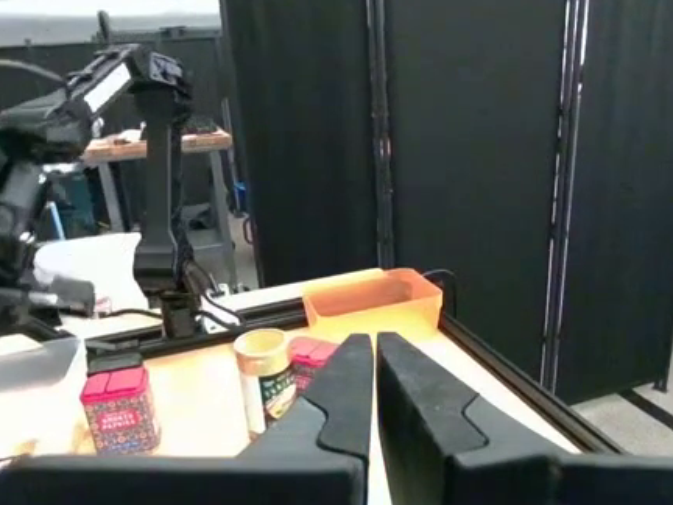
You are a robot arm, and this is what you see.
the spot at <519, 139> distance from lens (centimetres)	144
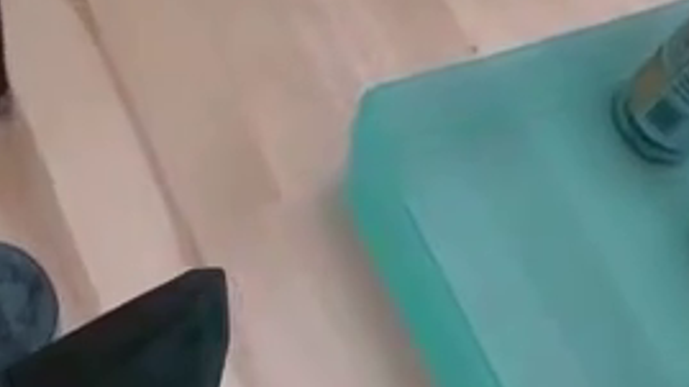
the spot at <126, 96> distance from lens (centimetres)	40
